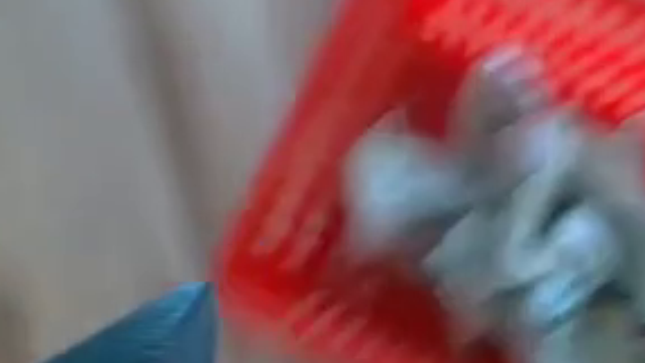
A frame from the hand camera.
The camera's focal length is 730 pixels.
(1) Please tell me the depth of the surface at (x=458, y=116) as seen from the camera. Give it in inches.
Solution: I'd estimate 8.6 in.
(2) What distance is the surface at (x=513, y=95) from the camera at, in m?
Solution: 0.211 m, roughly.
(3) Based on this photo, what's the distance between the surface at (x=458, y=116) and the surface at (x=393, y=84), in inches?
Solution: Close to 0.9 in.
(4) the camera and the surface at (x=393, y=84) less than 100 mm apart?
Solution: no
